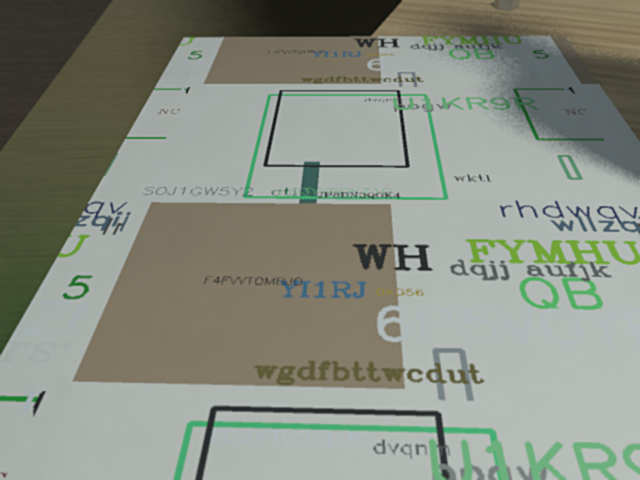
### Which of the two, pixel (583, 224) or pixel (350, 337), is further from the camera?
pixel (583, 224)

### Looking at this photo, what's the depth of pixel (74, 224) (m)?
0.216

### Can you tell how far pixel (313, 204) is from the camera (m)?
0.222

